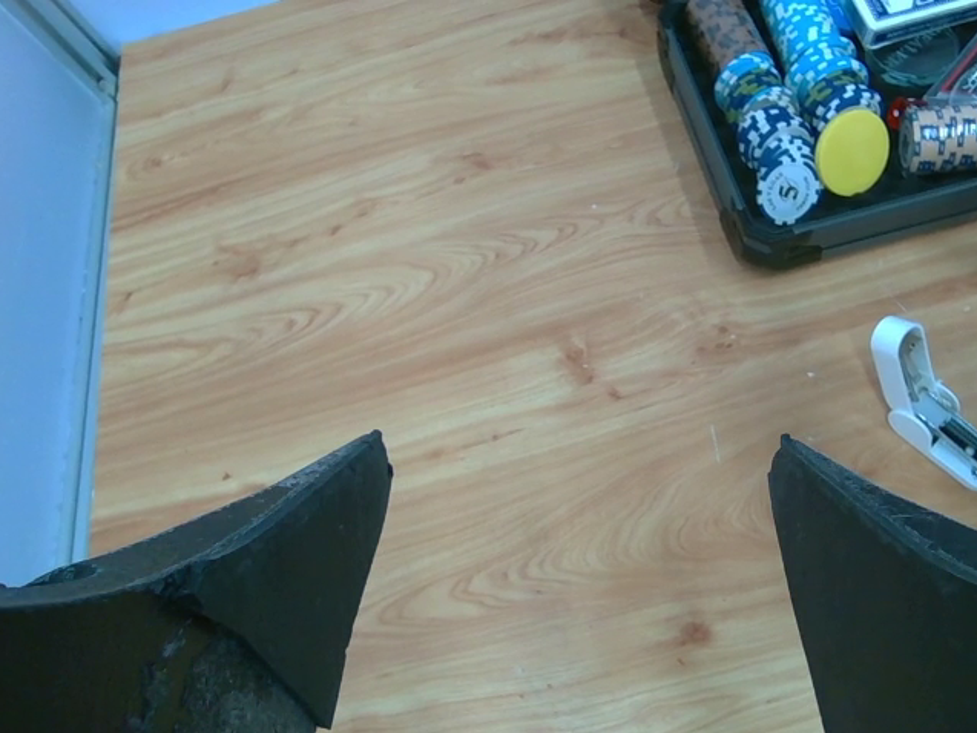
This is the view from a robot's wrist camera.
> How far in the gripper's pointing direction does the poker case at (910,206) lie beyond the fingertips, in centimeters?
about 23 centimetres
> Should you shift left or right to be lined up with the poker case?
right
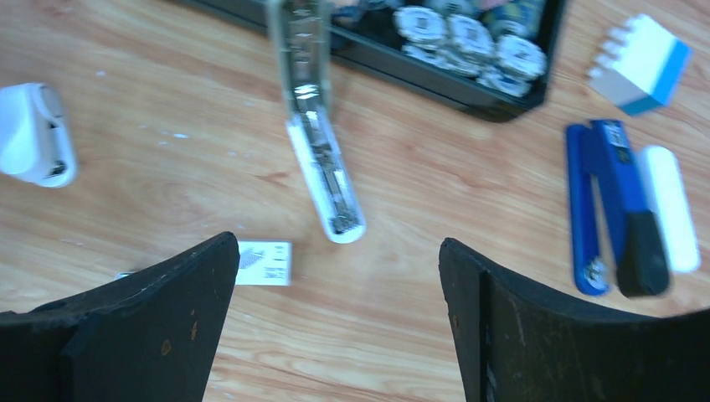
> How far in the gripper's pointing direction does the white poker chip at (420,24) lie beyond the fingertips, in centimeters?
about 19 centimetres
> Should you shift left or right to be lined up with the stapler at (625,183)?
right
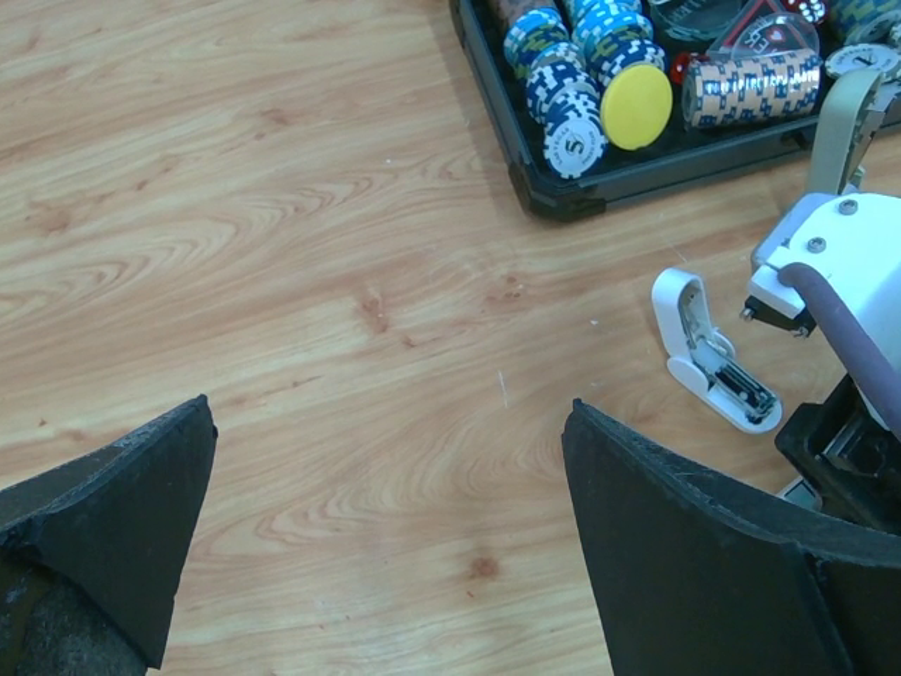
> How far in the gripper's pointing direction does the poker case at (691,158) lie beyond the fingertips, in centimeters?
about 23 centimetres
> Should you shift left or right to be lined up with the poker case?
right
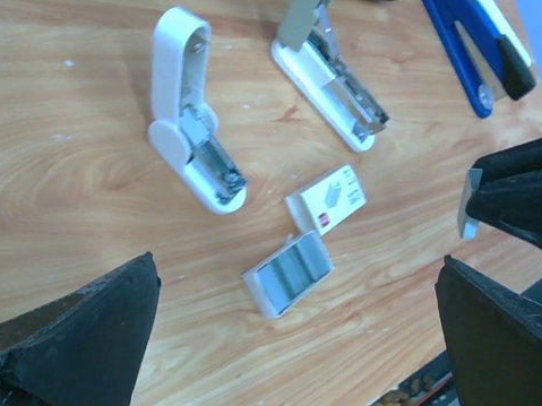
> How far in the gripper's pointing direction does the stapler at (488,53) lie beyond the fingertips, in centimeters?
about 35 centimetres
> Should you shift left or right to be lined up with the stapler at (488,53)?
right
